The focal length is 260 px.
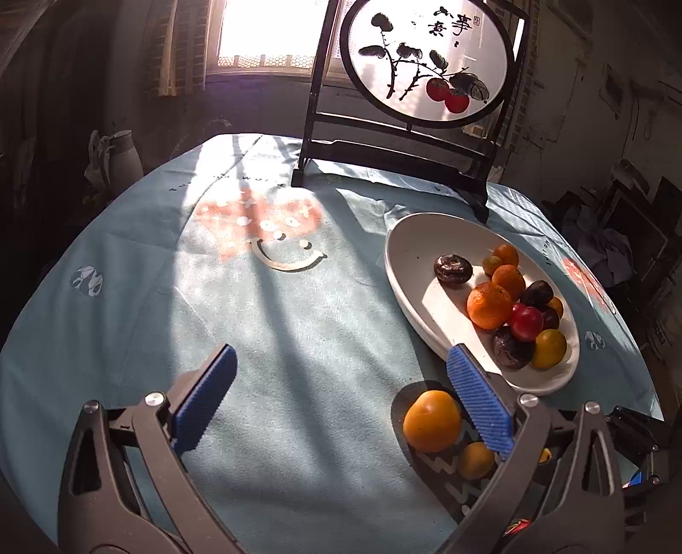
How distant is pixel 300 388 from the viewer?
0.162 metres

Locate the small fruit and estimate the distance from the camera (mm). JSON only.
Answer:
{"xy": [475, 460], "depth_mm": 118}

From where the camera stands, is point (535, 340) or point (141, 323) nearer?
point (141, 323)

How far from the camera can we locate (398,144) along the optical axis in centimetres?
96.5

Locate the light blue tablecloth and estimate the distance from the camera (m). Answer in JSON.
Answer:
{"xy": [264, 324], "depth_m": 0.193}

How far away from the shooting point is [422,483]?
120mm

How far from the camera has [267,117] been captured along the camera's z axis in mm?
896

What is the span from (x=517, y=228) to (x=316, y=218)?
40.4 centimetres

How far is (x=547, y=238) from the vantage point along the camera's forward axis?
0.424 metres

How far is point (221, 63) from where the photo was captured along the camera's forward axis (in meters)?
0.731

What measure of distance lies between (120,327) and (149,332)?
0.031 metres

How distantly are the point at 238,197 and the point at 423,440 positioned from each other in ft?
1.067

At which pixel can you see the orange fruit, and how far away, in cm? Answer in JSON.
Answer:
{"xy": [432, 421], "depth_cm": 13.1}

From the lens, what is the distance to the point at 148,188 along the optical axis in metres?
0.289

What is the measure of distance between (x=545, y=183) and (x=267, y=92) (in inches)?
55.53

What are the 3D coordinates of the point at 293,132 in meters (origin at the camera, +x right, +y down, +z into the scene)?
(-0.193, -0.556, 0.942)

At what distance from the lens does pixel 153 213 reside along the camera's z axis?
253mm

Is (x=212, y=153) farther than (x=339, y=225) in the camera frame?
Yes

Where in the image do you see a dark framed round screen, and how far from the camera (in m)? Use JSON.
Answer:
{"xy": [422, 64], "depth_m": 0.324}

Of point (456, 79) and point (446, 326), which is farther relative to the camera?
point (456, 79)

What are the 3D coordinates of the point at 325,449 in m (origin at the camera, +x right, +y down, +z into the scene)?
(-0.009, 0.110, 0.134)
